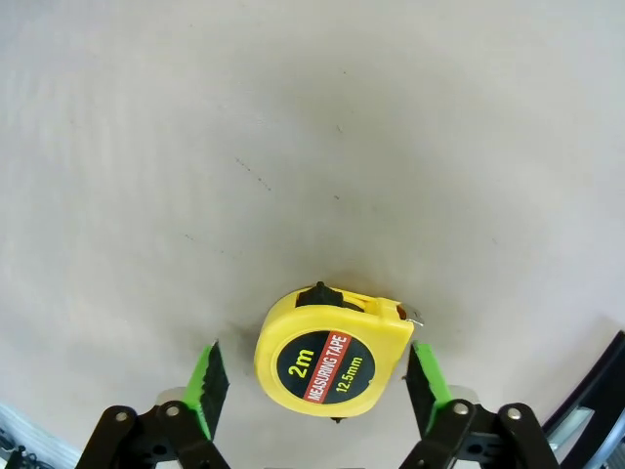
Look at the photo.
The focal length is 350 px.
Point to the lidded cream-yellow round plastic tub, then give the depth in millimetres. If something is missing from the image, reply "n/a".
n/a

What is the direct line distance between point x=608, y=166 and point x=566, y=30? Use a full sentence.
The straight-line distance between point x=608, y=166 and point x=566, y=30 is 66 mm.

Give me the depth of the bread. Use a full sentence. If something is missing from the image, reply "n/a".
n/a

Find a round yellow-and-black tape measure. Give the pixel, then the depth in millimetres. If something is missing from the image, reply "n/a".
x=332, y=364, 133 mm

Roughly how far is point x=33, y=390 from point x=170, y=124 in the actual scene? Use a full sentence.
The direct distance between point x=33, y=390 and point x=170, y=124 works out to 223 mm.

